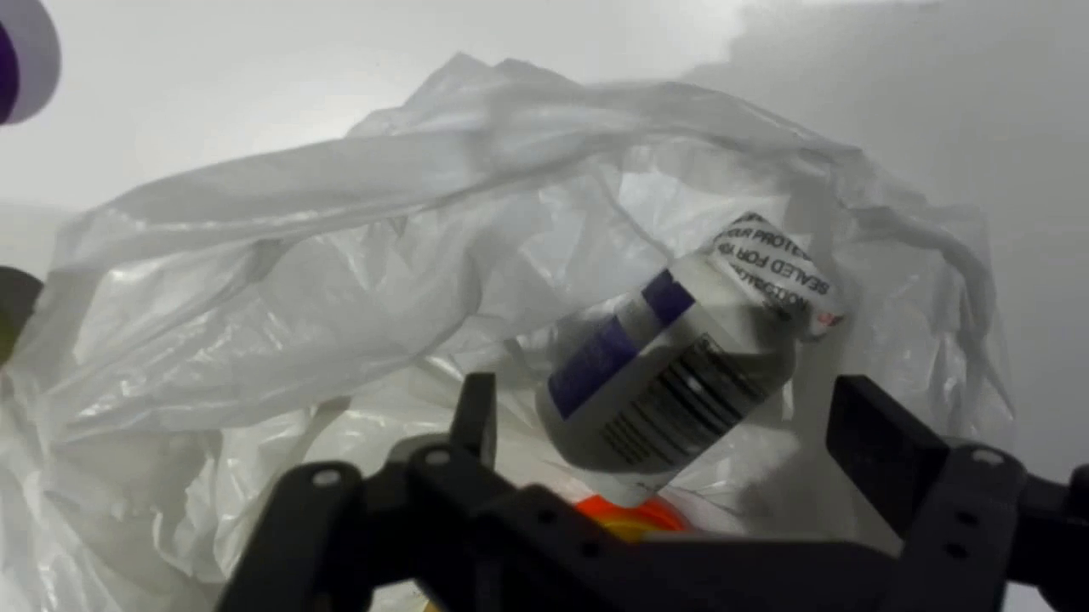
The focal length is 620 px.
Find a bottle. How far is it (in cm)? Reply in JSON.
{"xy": [686, 359], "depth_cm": 14.9}
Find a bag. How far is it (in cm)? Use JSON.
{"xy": [282, 296], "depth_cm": 17.3}
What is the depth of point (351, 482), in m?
0.107
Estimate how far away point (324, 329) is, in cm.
17.4
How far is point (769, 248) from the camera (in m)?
0.147
